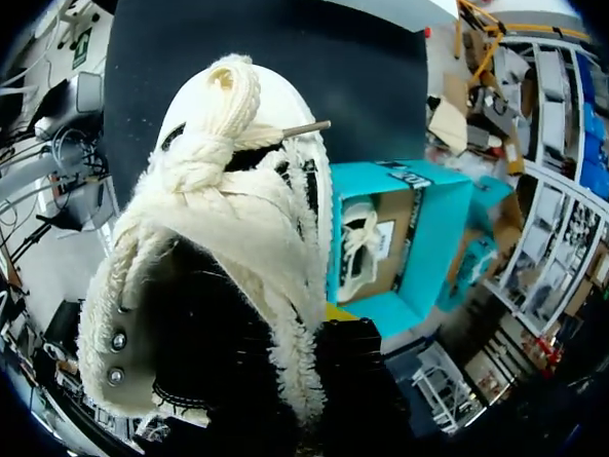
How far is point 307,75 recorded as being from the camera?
1.023ft

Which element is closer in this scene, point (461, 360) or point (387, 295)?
point (387, 295)

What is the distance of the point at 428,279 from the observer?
468 mm

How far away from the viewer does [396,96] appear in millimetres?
362

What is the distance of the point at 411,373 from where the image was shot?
1056 millimetres

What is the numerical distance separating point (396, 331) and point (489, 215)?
3.774ft

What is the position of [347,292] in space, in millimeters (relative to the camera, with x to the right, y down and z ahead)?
(92, 138, 448)

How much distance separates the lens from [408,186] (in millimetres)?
279

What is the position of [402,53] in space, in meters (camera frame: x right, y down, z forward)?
(0.205, -0.370, 0.314)

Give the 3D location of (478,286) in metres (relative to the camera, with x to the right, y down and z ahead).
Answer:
(1.904, 0.656, 1.769)

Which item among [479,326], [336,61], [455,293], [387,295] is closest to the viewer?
[336,61]

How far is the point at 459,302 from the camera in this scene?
148.4cm

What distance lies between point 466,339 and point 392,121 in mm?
3185

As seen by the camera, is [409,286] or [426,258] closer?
[426,258]

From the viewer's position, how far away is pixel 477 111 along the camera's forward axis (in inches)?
37.91

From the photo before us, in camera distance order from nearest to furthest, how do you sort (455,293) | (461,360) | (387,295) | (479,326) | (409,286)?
1. (409,286)
2. (387,295)
3. (455,293)
4. (479,326)
5. (461,360)

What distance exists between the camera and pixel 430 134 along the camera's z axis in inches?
42.55

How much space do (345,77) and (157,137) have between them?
0.356 meters

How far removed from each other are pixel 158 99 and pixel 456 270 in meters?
1.705

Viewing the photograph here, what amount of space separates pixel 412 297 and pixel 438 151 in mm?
1104

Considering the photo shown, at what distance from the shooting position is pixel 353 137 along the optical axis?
1.260ft

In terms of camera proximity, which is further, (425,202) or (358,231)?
(425,202)

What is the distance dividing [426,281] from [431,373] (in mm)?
3328
